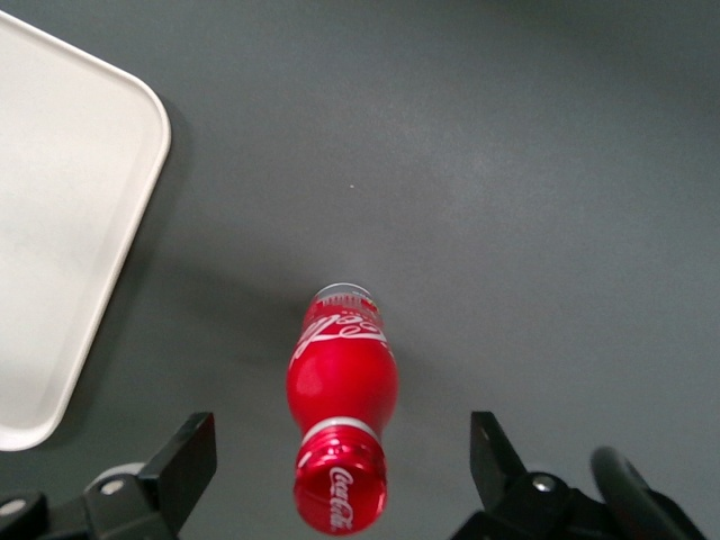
Which of the point at (537, 377) or the point at (297, 401) is the shorter distance from the camera? Format: JSON
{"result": "point at (297, 401)"}
Please tell me the depth of the point at (253, 161) as seen from the camera. Give it in meters. Format: JSON
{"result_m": 0.280}
Seen from the camera, which is farther off, the point at (518, 485) or the point at (347, 500)? Format: JSON
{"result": "point at (347, 500)"}
How far away does the point at (494, 149) sit from the point where this was shot? Give it in meters. Format: JSON
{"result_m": 0.292}
Is the point at (642, 406) less than 0.2 m from the camera? Format: JSON
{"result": false}
How far is the point at (537, 377) away from the point at (297, 401)? Give it in meters. Format: JSON
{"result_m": 0.215}
